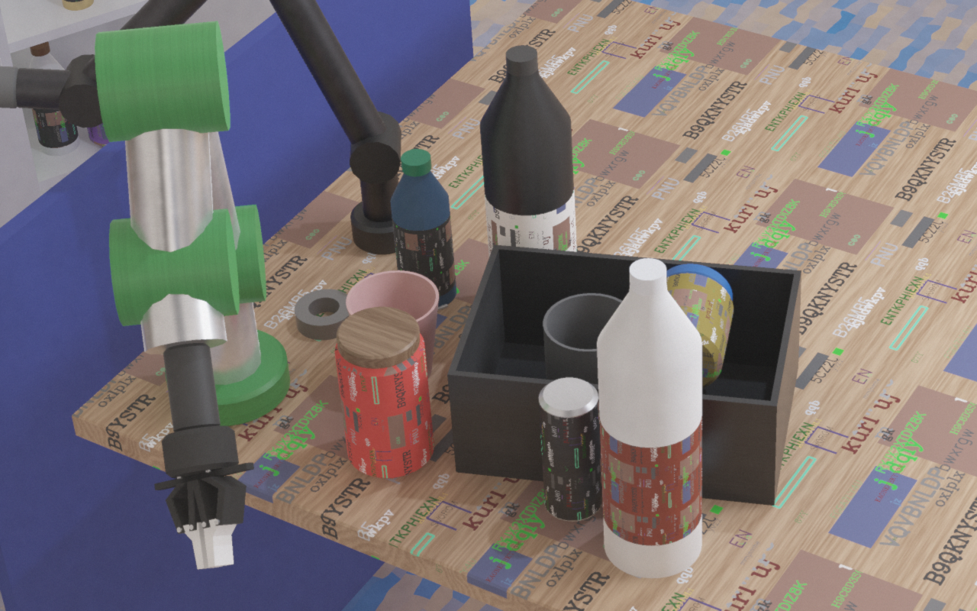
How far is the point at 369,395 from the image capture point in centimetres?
208.4

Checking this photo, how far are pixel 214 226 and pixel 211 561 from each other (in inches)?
11.17

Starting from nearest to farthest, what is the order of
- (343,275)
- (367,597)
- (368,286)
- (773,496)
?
(773,496) < (368,286) < (343,275) < (367,597)

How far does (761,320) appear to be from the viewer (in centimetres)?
221.2

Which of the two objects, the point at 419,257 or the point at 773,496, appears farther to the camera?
the point at 419,257

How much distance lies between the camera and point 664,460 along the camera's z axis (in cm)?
194.4

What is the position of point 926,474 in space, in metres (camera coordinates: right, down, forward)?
(0.405, 0.156, 2.115)

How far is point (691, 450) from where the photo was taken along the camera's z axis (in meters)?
1.957

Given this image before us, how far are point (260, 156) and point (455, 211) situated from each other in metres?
0.303

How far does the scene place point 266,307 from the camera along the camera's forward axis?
237.2 centimetres

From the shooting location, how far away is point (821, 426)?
7.139 ft

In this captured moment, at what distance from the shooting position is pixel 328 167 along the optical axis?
280.5cm

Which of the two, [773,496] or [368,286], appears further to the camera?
[368,286]

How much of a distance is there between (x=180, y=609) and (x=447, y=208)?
77.3 cm

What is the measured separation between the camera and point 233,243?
2006mm

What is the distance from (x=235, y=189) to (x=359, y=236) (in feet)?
0.903

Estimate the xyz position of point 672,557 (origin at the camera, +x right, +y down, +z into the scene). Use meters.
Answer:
(0.162, 0.223, 2.018)
